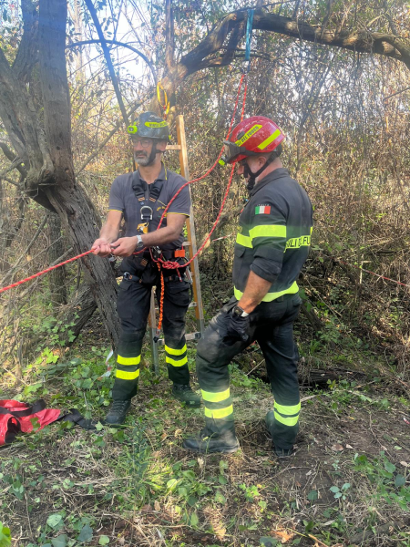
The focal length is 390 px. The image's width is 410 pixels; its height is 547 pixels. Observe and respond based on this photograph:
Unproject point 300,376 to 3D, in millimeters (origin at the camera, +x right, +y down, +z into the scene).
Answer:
(1172, 1262, 4820)

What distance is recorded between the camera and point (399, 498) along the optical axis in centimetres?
253

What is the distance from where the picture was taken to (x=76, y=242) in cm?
395

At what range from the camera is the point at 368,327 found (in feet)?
19.1

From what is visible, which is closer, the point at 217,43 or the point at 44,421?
the point at 44,421

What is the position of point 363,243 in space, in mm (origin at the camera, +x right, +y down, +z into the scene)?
(2243, -418, 5523)

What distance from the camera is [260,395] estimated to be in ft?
13.1

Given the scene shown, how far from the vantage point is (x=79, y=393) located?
3.63 meters

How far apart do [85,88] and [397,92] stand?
467 cm

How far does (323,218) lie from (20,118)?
418 centimetres

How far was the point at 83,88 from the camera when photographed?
20.6 feet

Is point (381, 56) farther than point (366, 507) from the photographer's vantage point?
Yes

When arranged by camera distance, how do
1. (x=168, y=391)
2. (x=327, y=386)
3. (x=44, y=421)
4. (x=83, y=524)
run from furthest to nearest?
(x=327, y=386) → (x=168, y=391) → (x=44, y=421) → (x=83, y=524)

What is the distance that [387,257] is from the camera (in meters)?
5.54

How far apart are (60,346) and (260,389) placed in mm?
2323

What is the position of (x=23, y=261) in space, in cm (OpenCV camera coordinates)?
(-198, -13, 427)

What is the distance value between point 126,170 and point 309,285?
362 cm

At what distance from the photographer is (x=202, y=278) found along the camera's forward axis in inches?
273

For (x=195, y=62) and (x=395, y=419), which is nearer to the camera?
(x=395, y=419)

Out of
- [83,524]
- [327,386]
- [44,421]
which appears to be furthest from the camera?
[327,386]

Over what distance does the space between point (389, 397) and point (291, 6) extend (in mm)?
5062

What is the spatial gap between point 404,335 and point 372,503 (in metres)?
3.30

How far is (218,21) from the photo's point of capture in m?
5.01
